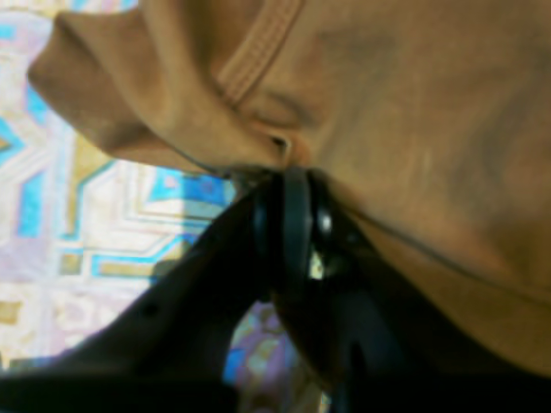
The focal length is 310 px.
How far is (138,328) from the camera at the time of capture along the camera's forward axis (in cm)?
5.7

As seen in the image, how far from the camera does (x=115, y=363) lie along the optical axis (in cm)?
5.1

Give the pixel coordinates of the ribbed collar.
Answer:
[256,53]

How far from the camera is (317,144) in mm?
133

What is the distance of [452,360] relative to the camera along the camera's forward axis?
0.163 feet

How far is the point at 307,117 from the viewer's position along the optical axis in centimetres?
13.3

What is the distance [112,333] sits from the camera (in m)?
0.057
